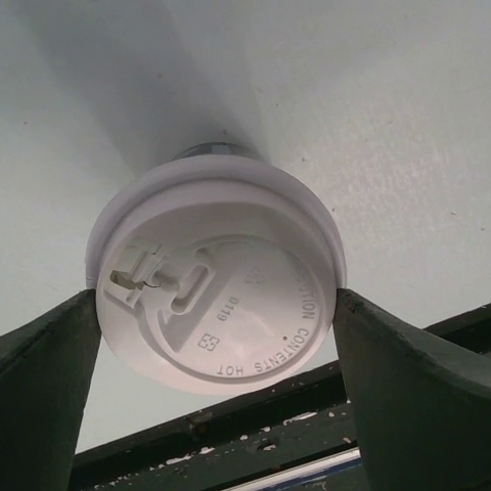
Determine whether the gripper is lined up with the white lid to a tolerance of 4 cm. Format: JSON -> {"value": true}
